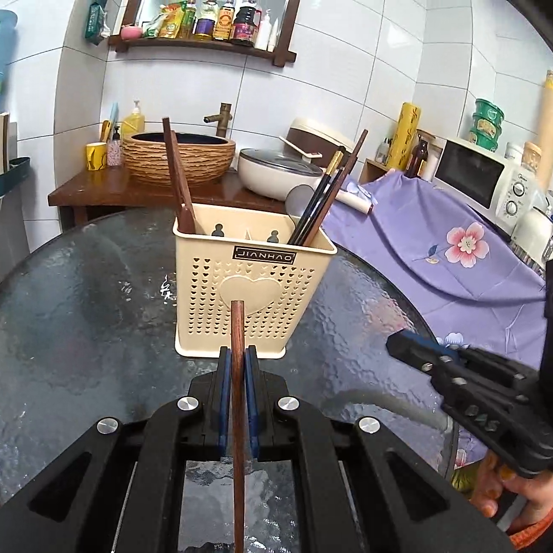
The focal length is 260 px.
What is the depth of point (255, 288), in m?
0.234
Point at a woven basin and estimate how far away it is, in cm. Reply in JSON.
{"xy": [207, 156], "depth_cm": 68.3}
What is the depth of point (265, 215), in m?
0.263
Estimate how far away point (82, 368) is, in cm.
24.5
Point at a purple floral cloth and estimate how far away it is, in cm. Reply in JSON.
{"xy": [443, 256], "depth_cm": 63.5}
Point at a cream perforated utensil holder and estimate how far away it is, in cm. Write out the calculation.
Position in the image: (276, 279)
Edges: (176, 280), (318, 282)
Size in the image = √((318 − 176)² + (282 − 280)²) = 142 px
Real size ≈ 13.0 cm
Distance = focal length × real size / size in the image = 260 × 13.0 / 142 = 23.8 cm
